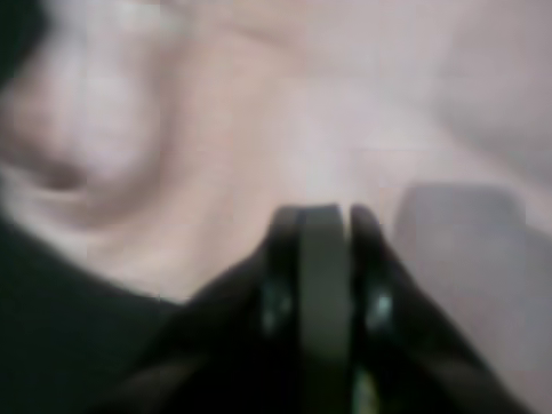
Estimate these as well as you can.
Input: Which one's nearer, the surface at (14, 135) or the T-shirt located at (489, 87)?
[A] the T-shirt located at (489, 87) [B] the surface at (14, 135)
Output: A
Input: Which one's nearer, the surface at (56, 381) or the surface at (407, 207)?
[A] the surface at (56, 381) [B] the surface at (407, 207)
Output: B
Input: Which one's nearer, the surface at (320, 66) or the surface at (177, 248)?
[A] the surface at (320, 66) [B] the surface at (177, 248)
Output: A
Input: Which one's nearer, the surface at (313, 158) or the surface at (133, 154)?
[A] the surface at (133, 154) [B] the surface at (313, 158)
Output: B
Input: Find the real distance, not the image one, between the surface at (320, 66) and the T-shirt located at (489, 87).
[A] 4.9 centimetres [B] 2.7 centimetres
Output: A
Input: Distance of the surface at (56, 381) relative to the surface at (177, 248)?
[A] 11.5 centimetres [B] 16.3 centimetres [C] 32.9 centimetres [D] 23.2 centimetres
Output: A
